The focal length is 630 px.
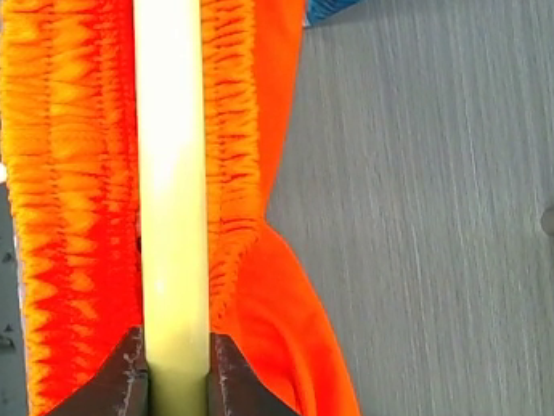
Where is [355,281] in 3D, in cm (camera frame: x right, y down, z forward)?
(5.5, 5.3, 45.7)

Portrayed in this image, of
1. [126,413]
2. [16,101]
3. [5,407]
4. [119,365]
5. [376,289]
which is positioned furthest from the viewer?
[376,289]

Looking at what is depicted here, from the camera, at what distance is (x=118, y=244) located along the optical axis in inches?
5.76

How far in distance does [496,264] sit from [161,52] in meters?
0.414

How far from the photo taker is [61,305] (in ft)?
0.473

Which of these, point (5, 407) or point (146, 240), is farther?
point (5, 407)

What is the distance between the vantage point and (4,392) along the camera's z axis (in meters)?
0.403

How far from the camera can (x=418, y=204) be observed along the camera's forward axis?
0.475 metres

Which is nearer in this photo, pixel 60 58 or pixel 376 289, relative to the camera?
pixel 60 58

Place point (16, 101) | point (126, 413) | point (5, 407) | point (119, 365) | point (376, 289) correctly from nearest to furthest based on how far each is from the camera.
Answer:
point (126, 413) → point (119, 365) → point (16, 101) → point (5, 407) → point (376, 289)

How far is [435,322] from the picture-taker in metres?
0.467

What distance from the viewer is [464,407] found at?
0.465 meters

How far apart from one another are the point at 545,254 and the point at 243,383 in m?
0.439

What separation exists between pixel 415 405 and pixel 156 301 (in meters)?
0.384

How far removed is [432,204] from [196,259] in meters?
0.381

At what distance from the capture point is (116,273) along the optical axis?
5.76 inches

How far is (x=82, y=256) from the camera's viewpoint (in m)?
0.145

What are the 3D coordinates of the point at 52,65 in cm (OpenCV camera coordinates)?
(-5.5, -3.5, 15.1)

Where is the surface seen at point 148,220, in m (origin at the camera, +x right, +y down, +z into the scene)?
(-0.024, 0.002, 0.117)

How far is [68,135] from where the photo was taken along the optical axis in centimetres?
14.8

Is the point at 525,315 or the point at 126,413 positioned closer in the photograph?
the point at 126,413

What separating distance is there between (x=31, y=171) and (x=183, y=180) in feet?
0.166
